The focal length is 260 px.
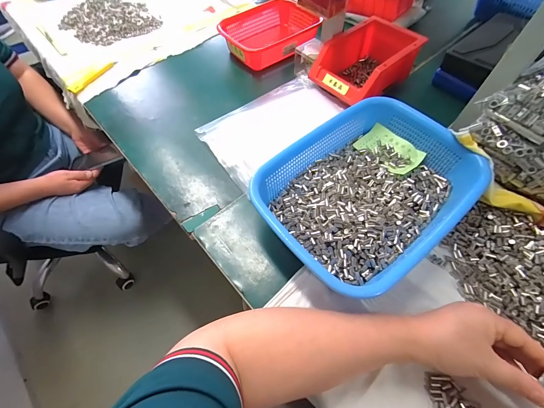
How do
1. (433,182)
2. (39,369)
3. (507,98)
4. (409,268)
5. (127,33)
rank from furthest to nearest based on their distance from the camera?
(39,369)
(127,33)
(433,182)
(507,98)
(409,268)

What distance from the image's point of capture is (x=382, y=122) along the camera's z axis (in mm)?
437

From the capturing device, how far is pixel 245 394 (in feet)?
0.776

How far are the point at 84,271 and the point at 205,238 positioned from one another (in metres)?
1.081

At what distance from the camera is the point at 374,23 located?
52.6cm

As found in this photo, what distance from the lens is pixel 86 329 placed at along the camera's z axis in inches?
43.66

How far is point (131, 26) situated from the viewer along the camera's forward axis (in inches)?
26.03

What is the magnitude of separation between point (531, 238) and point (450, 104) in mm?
297

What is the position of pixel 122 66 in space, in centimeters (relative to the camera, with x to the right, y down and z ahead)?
(-33.7, -31.1, 59.7)

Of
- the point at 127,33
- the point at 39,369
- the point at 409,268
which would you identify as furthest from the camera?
the point at 39,369

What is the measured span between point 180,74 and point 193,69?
1.29 inches

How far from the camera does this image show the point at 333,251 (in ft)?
1.075

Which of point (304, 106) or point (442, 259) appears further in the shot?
point (304, 106)

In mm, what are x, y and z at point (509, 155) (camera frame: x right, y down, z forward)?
(307, -62, 341)

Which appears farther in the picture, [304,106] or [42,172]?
[42,172]

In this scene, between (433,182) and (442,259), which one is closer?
(442,259)

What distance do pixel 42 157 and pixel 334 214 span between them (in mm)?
786

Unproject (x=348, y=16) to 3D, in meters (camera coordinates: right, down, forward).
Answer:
(0.191, -0.472, 0.666)

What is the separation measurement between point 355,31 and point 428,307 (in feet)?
1.619

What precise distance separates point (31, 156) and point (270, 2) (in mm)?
706

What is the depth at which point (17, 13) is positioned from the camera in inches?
28.73

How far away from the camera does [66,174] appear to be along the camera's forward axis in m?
0.643

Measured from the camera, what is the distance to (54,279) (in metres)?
1.069
